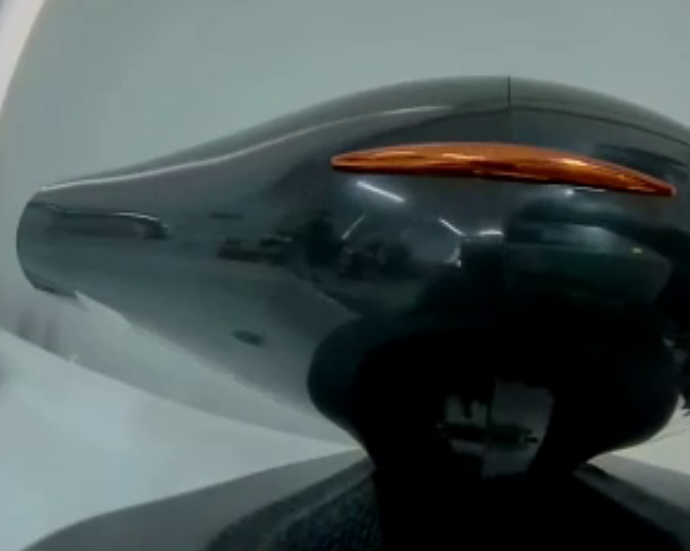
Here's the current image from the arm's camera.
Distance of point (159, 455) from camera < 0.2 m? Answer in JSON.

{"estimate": false}

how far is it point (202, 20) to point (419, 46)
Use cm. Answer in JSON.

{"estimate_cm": 26.2}

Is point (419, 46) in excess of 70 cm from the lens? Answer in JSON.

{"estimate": false}

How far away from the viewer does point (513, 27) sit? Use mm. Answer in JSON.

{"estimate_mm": 368}

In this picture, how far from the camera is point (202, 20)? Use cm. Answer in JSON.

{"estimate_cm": 38.5}

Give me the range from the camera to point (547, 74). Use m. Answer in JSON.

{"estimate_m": 0.378}

